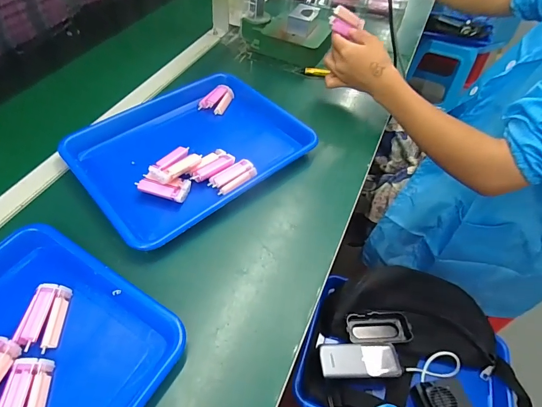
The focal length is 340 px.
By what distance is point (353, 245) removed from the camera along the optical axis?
0.994 m

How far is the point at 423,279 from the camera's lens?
0.678m

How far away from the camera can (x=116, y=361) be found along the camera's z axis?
1.095ft

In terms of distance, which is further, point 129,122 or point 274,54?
point 274,54

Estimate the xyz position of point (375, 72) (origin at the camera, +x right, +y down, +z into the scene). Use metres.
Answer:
(0.169, -0.215, 0.588)

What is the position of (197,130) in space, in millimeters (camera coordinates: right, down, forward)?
(-131, -129, 598)

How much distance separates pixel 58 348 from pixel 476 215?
2.315 ft

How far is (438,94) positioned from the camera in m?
2.127

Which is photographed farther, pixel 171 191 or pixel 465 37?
pixel 465 37

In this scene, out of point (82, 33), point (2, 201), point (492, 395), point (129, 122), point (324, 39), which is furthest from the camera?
point (82, 33)

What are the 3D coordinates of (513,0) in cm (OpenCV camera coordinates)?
(51.6, -43.8, 80.4)

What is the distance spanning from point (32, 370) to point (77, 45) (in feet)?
2.641

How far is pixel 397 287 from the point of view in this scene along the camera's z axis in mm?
668

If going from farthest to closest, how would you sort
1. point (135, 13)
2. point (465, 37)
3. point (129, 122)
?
point (465, 37) > point (135, 13) > point (129, 122)

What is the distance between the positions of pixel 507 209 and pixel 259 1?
2.090 ft

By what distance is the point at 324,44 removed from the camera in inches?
27.94

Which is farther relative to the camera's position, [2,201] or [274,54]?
[274,54]

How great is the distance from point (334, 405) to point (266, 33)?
70.5 centimetres

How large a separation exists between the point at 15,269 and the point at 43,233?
0.051m

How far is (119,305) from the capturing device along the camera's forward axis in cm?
35.9

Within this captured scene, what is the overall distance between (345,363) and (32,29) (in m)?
0.924

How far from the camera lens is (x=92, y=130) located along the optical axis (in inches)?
20.02

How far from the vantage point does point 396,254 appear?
2.798ft
